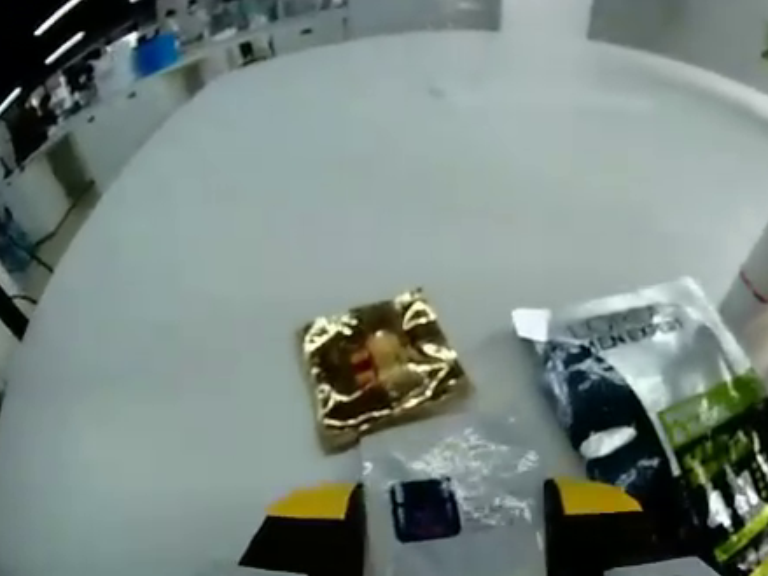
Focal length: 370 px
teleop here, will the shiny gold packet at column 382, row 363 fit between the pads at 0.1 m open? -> Yes.
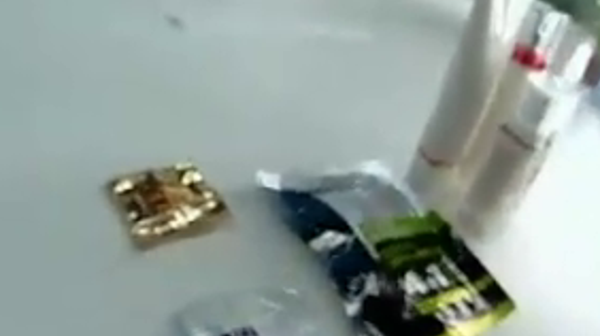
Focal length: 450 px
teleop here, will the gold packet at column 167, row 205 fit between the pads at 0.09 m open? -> Yes.
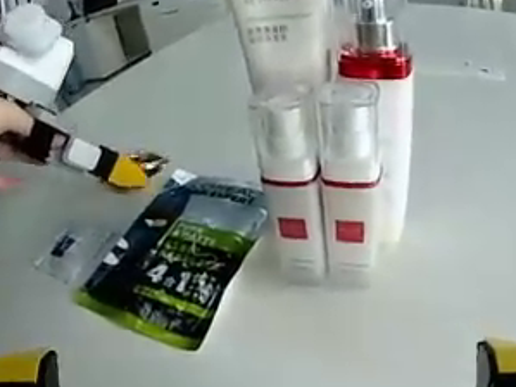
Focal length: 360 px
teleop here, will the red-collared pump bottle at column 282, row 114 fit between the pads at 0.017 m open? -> No.
